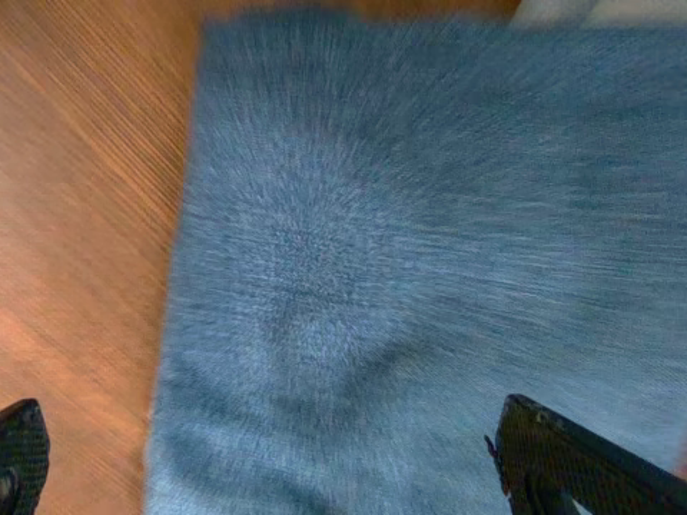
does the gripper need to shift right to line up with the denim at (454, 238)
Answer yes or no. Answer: Yes.
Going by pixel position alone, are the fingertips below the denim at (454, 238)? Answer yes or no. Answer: Yes.
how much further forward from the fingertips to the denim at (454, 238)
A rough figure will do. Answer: It's 5 centimetres.
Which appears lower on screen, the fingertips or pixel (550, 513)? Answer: Pixel (550, 513) is lower in the photo.
